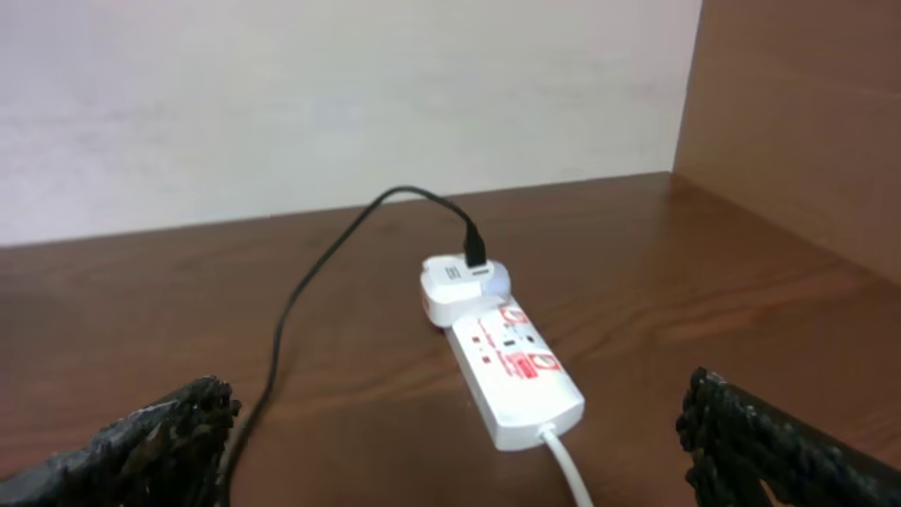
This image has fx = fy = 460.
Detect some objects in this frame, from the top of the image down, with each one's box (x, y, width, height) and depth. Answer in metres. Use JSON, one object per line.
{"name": "black USB cable", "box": [220, 186, 267, 321], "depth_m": 0.358}
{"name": "white USB charger", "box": [421, 255, 172, 252], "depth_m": 0.291}
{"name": "white power strip", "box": [446, 299, 138, 152], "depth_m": 0.291}

